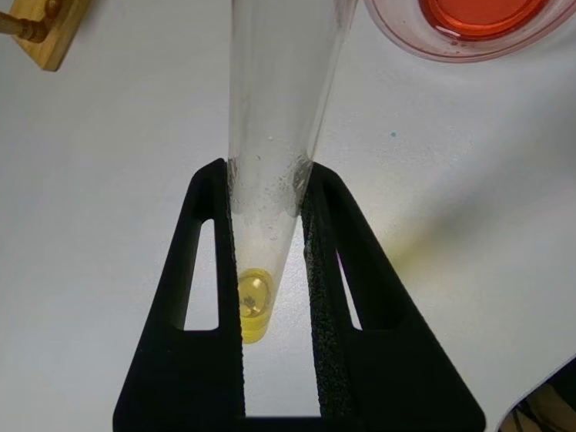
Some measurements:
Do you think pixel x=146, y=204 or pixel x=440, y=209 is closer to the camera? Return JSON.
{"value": "pixel x=440, y=209"}
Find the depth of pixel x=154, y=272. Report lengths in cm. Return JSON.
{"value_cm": 32.9}
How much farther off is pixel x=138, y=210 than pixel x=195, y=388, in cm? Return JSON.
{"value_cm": 25.9}
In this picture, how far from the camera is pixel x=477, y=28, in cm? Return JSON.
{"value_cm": 23.5}
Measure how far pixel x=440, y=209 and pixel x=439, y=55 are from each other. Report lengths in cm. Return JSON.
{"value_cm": 7.3}
